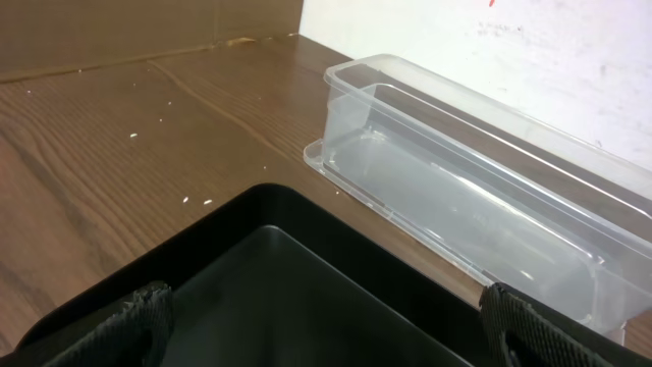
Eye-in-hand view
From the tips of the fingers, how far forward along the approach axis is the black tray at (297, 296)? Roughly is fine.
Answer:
11 cm.
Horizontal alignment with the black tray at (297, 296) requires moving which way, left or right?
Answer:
Left.
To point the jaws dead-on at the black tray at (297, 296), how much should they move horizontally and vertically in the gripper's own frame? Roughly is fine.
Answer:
Left by 2 cm; down by 11 cm.
